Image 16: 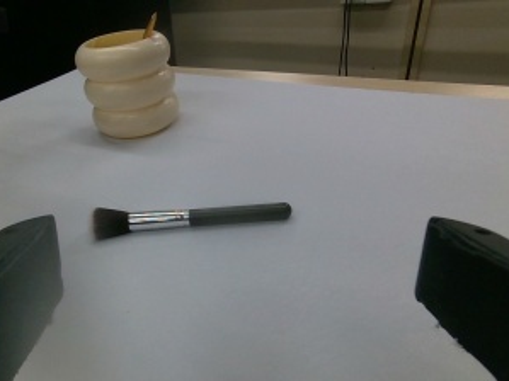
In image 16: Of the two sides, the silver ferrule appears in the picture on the left.
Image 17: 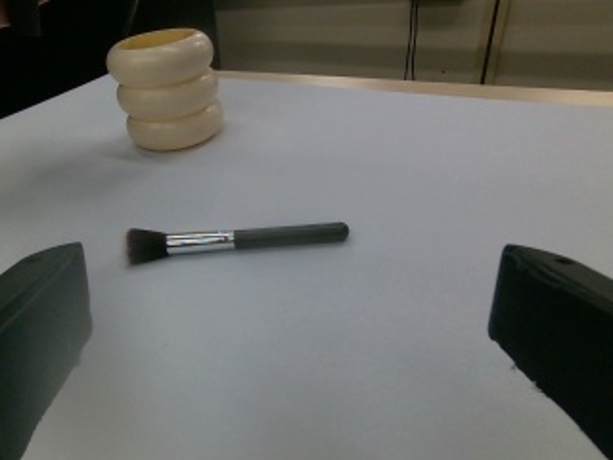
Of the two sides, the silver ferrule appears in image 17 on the left.
